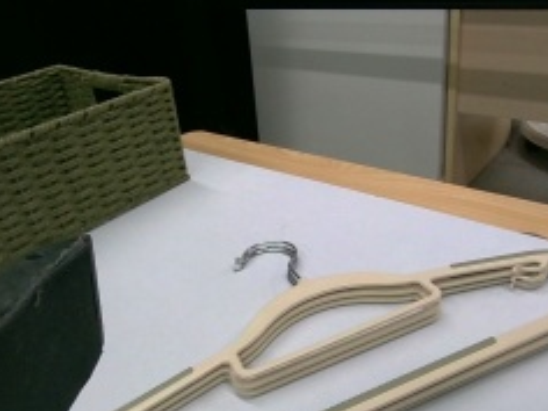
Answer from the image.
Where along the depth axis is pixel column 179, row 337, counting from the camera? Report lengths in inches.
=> Roughly 14.4 inches from the viewpoint.
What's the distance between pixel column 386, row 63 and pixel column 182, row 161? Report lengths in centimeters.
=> That's roughly 112.3 centimeters.
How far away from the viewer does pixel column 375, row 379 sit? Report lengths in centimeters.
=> The camera is 31.1 centimeters from pixel column 375, row 379.
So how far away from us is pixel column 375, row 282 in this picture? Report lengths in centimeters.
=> Approximately 38.0 centimeters.
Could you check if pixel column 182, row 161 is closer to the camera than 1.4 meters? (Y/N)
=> Y.
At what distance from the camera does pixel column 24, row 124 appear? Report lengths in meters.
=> Depth: 0.700 meters.
